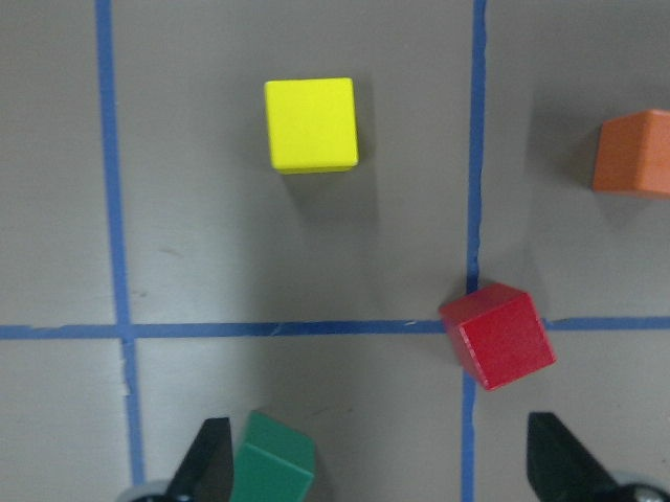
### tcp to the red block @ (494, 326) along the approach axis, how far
roughly 170 mm

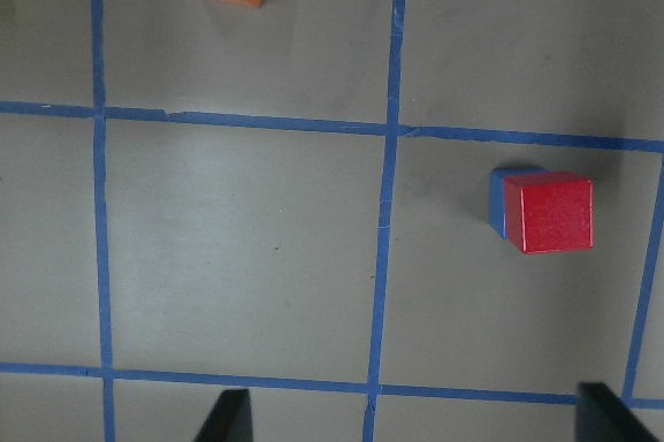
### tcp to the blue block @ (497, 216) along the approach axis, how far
roughly 277 mm

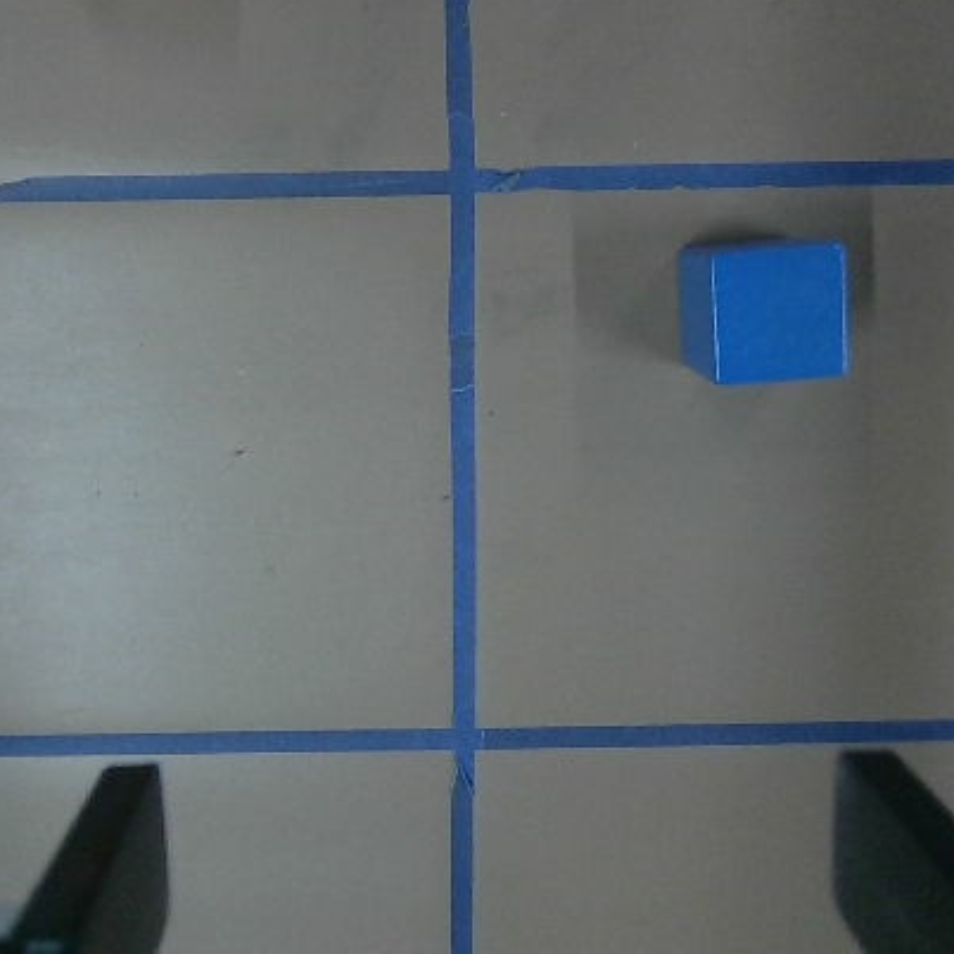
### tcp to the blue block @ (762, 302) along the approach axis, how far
roughly 247 mm

